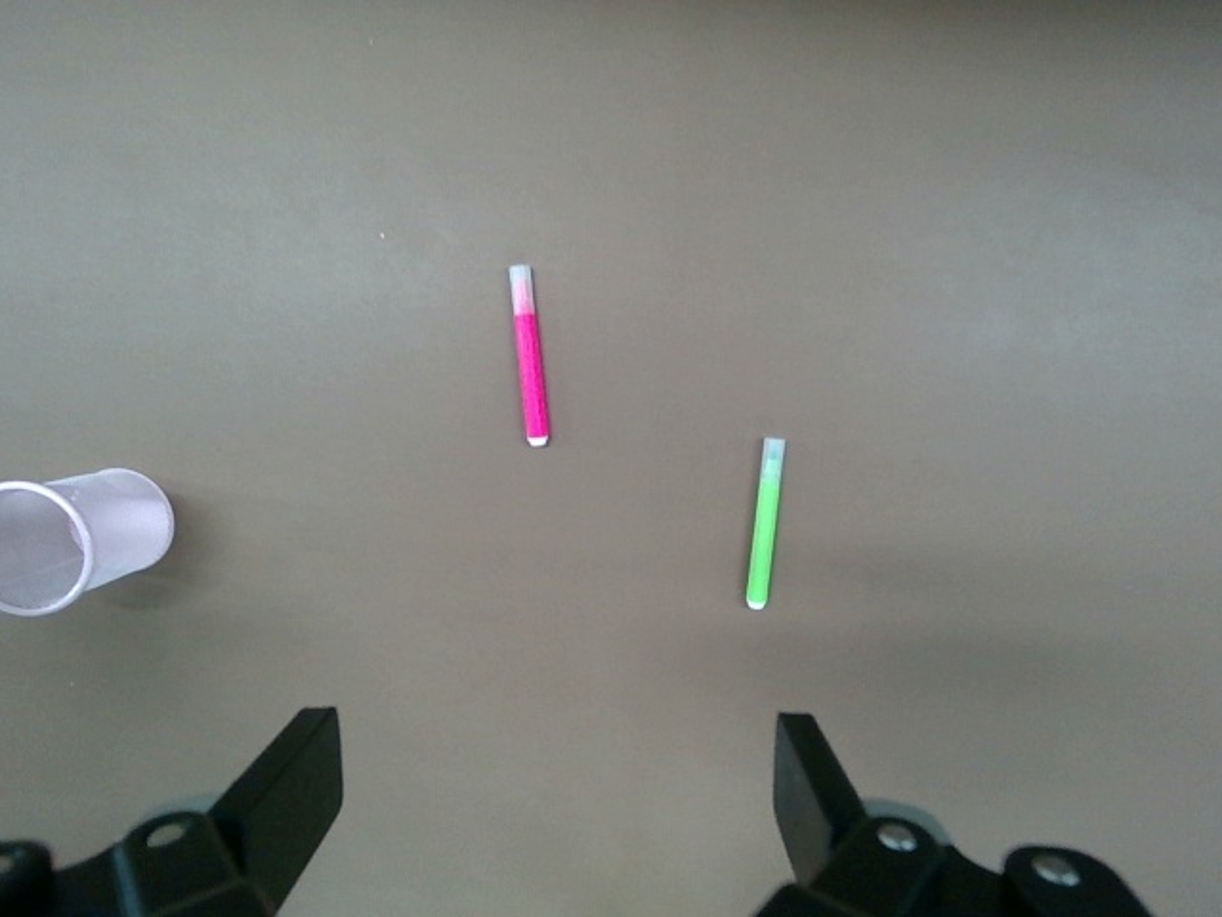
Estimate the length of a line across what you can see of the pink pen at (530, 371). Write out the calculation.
True span ≈ 13.4 cm
Endpoints: (519, 264), (539, 447)
Span in the image = sqrt((539 - 519)^2 + (447 - 264)^2) = 184 px
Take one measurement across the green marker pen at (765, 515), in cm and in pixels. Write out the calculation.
True span ≈ 13.2 cm
Endpoints: (755, 608), (775, 437)
Span in the image = sqrt((775 - 755)^2 + (608 - 437)^2) = 172 px
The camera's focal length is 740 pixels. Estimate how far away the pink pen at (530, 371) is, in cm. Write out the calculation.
Distance = focal length * true span / span in the image = 740 * 13.4 / 184 = 53.9 cm
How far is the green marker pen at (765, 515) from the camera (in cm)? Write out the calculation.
Distance = focal length * true span / span in the image = 740 * 13.2 / 172 = 56.8 cm
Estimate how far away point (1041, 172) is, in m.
0.53
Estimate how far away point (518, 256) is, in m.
0.55
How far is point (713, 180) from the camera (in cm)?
53.5
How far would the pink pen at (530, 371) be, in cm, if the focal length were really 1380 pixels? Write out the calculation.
Distance = focal length * true span / span in the image = 1380 * 13.4 / 184 = 100.5 cm
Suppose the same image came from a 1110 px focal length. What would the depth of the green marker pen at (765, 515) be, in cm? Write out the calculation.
Distance = focal length * true span / span in the image = 1110 * 13.2 / 172 = 85.2 cm
